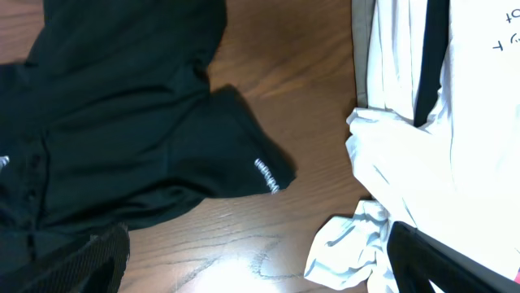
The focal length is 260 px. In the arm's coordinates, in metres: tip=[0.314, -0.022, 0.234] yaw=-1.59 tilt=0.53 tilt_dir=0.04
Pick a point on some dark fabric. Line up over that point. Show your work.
Dark fabric: at (435, 39)
Spot straight below the gripper: (265, 191)
Offset right in the image ≈ 0.205 m
Offset up in the image ≈ 0.182 m
Image right, in the arm's axes = (cos(yaw), sin(yaw)) = (cos(-1.59), sin(-1.59)) = (-0.019, -1.000)
Image up, in the arm's axes = (-sin(yaw), cos(yaw)) = (1.000, -0.019)
Move = offset right * image right + offset up * image up = 0.205 * (-0.019, -1.000) + 0.182 * (1.000, -0.019) = (0.178, -0.208) m
Goal = tip + move = (0.314, -0.022) + (0.178, -0.208) = (0.492, -0.230) m
Length of the move = sqrt(0.178^2 + (-0.208)^2) = 0.274 m
Lined up before moving (within 0.02 m)? 0.274 >= 0.02, so no
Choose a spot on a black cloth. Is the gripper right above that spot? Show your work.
Black cloth: at (127, 145)
Spot straight below the gripper: (265, 191)
Offset right in the image ≈ -0.183 m
Offset up in the image ≈ 0.058 m
Image right, in the arm's axes = (cos(yaw), sin(yaw)) = (cos(-1.59), sin(-1.59)) = (-0.019, -1.000)
Image up, in the arm's axes = (-sin(yaw), cos(yaw)) = (1.000, -0.019)
Move = offset right * image right + offset up * image up = -0.183 * (-0.019, -1.000) + 0.058 * (1.000, -0.019) = (0.061, 0.182) m
Goal = tip + move = (0.314, -0.022) + (0.061, 0.182) = (0.375, 0.160) m
Length of the move = sqrt(0.061^2 + 0.182^2) = 0.192 m
Lined up (within 0.02 m)? 0.192 >= 0.02, so no
